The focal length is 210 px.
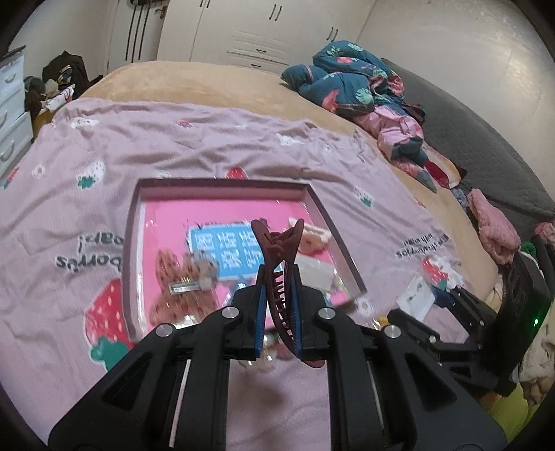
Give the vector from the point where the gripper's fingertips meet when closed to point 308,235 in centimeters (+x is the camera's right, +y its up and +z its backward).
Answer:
(4.7, 1.3, -19.2)

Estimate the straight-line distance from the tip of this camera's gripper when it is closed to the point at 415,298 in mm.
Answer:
146

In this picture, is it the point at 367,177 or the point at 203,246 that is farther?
the point at 367,177

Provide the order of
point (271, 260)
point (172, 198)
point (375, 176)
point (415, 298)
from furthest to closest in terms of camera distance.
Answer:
point (375, 176), point (172, 198), point (415, 298), point (271, 260)

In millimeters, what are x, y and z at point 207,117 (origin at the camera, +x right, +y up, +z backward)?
(-187, 277, -503)

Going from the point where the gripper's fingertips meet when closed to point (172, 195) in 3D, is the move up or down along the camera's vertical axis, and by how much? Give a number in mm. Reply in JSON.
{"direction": "up", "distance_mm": 75}

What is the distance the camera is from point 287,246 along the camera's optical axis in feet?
0.38

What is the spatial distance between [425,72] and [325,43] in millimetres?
1323

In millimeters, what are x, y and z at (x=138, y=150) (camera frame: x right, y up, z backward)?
(-276, 141, -342)

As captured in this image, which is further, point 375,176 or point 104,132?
point 375,176

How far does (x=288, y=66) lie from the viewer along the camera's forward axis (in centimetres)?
217.8

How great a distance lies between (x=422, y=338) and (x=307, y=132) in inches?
25.28

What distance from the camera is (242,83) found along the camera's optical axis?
96.6cm

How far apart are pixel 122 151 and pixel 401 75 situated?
2.33 meters

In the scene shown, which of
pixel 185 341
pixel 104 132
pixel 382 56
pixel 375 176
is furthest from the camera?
pixel 382 56

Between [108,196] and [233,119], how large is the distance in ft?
1.33

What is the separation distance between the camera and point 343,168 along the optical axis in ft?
1.87

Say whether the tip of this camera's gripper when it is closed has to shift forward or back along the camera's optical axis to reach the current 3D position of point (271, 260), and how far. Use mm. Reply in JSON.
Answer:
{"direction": "back", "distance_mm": 19}

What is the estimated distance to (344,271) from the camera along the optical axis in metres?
0.32

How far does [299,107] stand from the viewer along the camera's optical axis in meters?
0.93

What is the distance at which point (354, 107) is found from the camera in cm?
100.6

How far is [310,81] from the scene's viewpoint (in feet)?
3.64

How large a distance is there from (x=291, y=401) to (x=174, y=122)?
0.58 m

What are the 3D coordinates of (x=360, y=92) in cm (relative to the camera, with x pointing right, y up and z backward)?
(46.0, 71.6, -96.4)

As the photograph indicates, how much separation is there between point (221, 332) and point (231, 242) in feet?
0.77

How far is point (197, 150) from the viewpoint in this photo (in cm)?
37.9

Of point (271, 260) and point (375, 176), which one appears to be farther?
point (375, 176)
